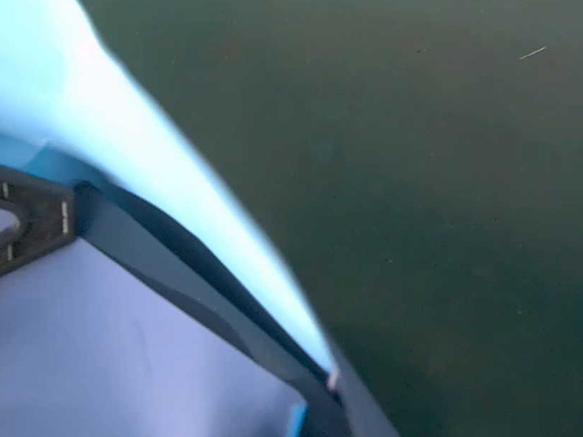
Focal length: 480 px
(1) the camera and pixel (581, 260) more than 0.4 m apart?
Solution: no
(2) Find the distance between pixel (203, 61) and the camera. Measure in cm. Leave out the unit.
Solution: 32.8
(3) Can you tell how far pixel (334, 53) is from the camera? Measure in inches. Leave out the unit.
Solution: 11.5
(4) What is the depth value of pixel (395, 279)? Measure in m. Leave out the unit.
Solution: 0.232
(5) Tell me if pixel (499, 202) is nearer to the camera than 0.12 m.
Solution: no
